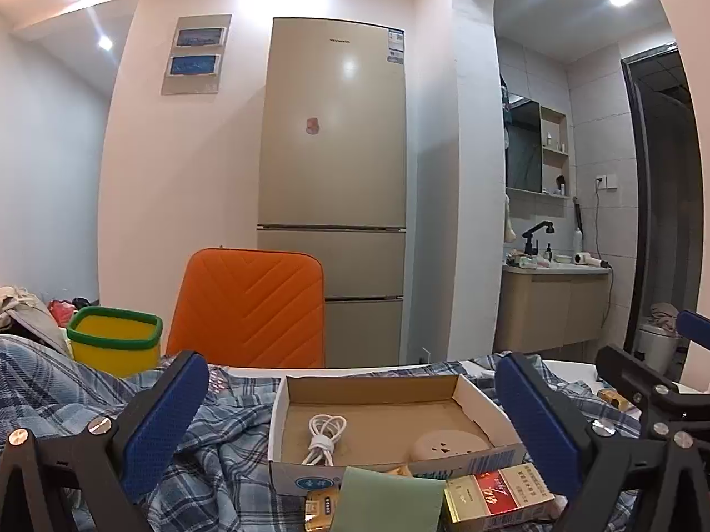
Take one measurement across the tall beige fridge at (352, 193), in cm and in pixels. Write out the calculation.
True span: about 51.6 cm
Edges: (259, 190), (405, 196)
Span in the image = sqrt((405 - 259)^2 + (196 - 190)^2) = 146 px
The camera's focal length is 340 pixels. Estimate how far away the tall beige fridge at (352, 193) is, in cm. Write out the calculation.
Depth = focal length * true span / span in the image = 340 * 51.6 / 146 = 120.2 cm
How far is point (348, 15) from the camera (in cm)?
161.6
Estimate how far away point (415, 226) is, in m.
1.78
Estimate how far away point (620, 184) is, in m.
1.59
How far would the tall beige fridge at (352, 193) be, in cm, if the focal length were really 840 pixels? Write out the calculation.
Depth = focal length * true span / span in the image = 840 * 51.6 / 146 = 296.9 cm
